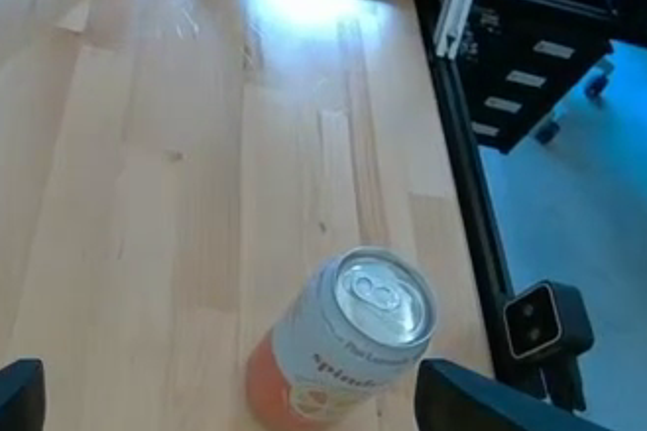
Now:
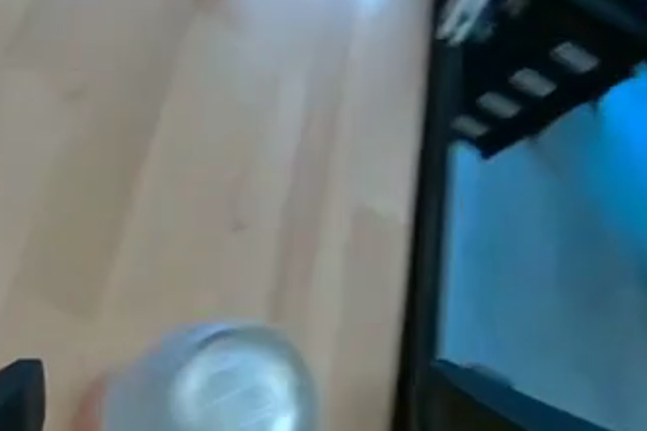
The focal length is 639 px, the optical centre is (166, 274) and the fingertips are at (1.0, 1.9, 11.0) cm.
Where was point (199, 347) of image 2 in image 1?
[337, 272]
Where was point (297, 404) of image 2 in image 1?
[415, 295]
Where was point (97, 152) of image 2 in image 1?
[203, 195]
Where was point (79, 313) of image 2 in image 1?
[225, 308]
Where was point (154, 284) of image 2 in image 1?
[271, 278]
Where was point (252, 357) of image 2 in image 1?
[374, 267]
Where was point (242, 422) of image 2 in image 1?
[383, 309]
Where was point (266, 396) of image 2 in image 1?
[392, 292]
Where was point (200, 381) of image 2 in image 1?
[346, 291]
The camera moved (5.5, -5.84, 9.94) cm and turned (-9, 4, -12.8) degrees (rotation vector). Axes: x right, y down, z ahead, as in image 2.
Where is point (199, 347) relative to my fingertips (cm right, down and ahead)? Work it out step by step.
In image 1: (337, 272)
Lens distortion: small
Corrected for the turn = (337, 272) rotated by (9, -4, 12.8) degrees = (299, 205)
Disparity in y = 205 - 347 = -142 px
Pixels from centre = 205 - 274 = -69 px
Depth = (focal length * move down - pixels from centre * move ahead) / disparity = (639 * (-5.84) - (-69) * 9.94) / (-142) = (-3731.76 - (-685.86)) / (-142) = -3045.9 / (-142) = 21.4 cm
Right of the camera = (x - centre x) * depth / focal length = (199 - 166) * 21.4 / 639 = 1.1 cm
Down from the camera = (y - centre y) * depth / focal length = (347 - 274) * 21.4 / 639 = 2.4 cm
From the fingertips = (right, down, depth) - fingertips = (1.1, 2.4, 21.4) - (1.0, 1.9, 11.0) = (0.1, 0.5, 10.4) cm
Between the fingers? no
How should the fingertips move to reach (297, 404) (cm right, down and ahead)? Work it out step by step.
In image 1: (415, 295)
Lens distortion: small
Corrected for the turn = (415, 295) rotated by (9, -4, 12.8) degrees = (366, 244)
Disparity in y = 244 - 404 = -160 px
Pixels from centre = 244 - 274 = -30 px
Depth = (focal length * move down - pixels from centre * move ahead) / disparity = (639 * (-5.84) - (-30) * 9.94) / (-160) = (-3731.76 - (-298.2)) / (-160) = -3433.56 / (-160) = 21.5 cm
Right of the camera = (x - centre x) * depth / focal length = (297 - 166) * 21.5 / 639 = 4.4 cm
Down from the camera = (y - centre y) * depth / focal length = (404 - 274) * 21.5 / 639 = 4.4 cm
From the fingertips = (right, down, depth) - fingertips = (4.4, 4.4, 21.5) - (1.0, 1.9, 11.0) = (3.4, 2.5, 10.5) cm
Between the fingers? no
